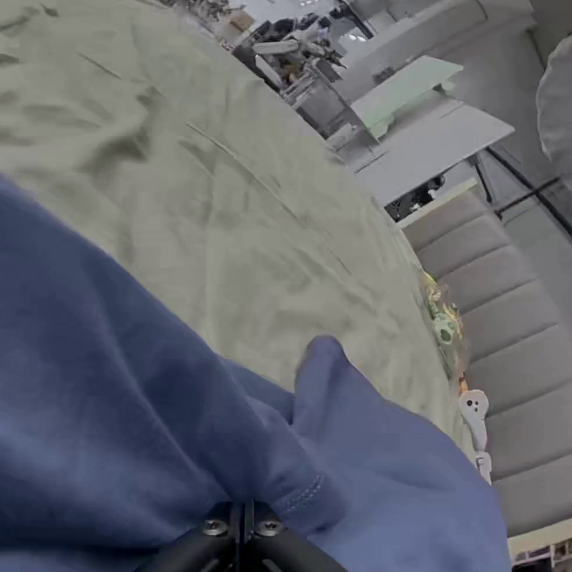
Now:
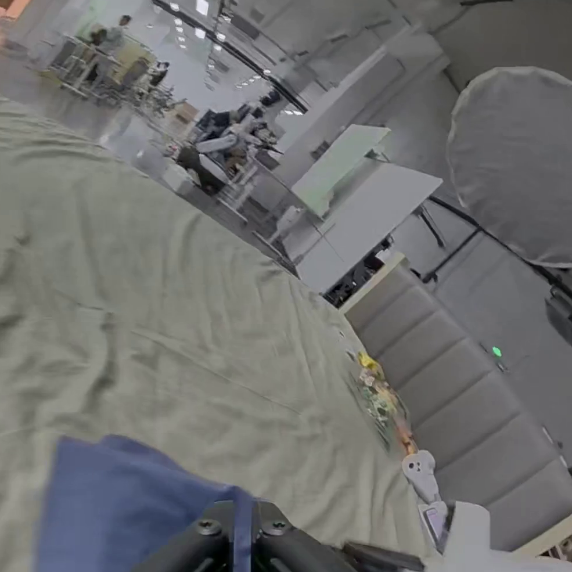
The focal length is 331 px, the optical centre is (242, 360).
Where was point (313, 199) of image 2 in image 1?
[372, 120]
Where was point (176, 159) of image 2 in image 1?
[229, 58]
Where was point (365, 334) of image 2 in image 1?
[424, 255]
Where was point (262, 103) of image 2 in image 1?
[330, 15]
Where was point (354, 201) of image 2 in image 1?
[415, 130]
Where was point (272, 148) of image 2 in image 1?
[336, 61]
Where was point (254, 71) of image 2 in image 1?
out of view
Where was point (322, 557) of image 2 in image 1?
on the gripper
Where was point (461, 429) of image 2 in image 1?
[519, 379]
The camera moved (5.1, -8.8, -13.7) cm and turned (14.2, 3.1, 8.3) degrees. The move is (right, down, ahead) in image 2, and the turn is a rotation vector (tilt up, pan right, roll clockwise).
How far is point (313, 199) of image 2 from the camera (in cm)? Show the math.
In image 1: (372, 120)
Lens distortion: too large to triangulate
Estimated depth: about 368.8 cm
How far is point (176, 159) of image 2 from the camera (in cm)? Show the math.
In image 1: (229, 58)
Lens distortion: too large to triangulate
Estimated depth: about 344.6 cm
